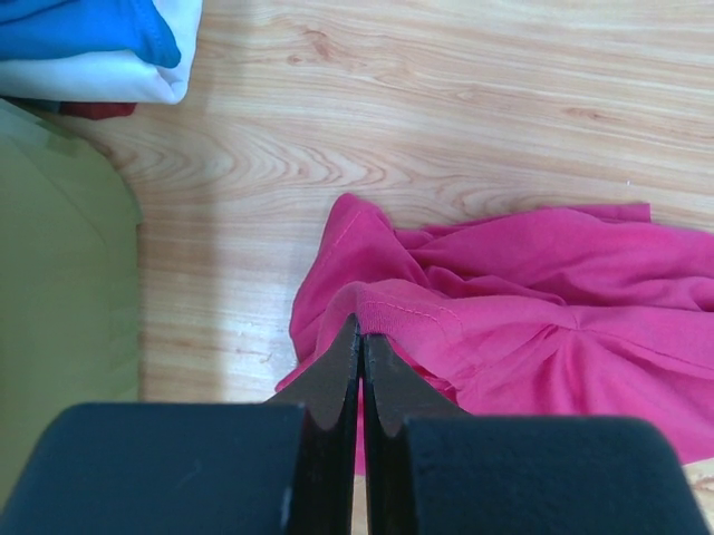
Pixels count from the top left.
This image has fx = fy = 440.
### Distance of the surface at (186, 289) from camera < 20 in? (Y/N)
Y

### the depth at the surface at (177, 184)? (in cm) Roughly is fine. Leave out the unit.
29

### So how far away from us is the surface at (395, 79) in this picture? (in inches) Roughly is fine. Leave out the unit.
11

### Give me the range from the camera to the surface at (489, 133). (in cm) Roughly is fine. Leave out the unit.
29

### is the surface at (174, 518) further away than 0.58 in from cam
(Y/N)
Y

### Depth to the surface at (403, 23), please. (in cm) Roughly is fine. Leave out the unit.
29

